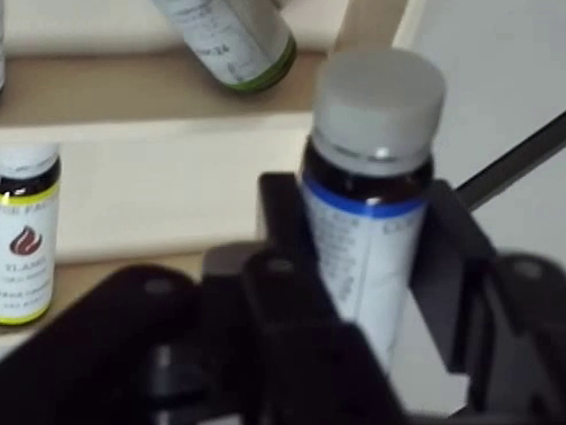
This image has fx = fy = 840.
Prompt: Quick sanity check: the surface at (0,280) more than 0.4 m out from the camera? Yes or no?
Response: no

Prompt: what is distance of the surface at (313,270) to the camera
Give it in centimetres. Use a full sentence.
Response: Looking through the camera, the surface at (313,270) is about 13.1 cm away.

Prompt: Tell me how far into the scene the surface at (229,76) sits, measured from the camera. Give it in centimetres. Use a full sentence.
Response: The camera is separated from the surface at (229,76) by 22.5 cm.

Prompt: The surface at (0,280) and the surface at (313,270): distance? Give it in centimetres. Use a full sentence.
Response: Measured in 3D, the distance from the surface at (0,280) to the surface at (313,270) is 14.9 cm.

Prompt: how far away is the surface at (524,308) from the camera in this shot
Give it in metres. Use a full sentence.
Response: The distance from the camera to the surface at (524,308) is 0.124 m.

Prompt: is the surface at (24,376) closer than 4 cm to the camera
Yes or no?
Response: no

